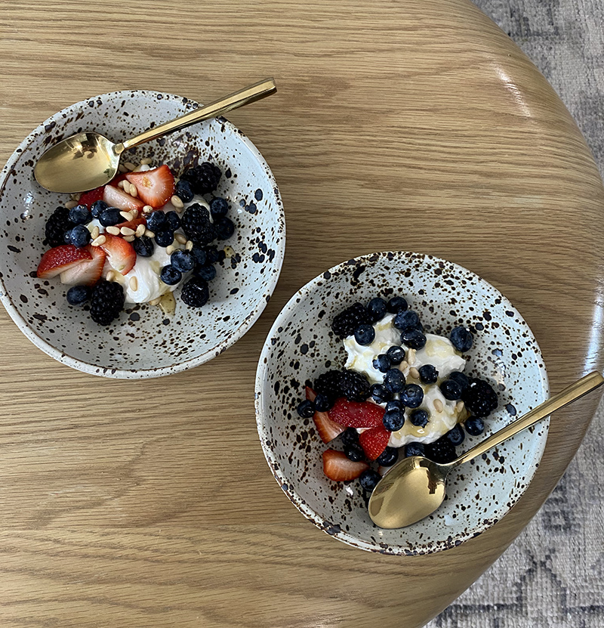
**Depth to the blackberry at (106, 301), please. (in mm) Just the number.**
655

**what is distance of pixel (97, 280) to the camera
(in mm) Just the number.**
673

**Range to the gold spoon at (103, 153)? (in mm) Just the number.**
673

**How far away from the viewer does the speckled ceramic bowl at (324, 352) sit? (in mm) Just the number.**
681

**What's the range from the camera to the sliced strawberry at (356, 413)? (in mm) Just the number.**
647

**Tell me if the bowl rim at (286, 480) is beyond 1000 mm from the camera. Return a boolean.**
False

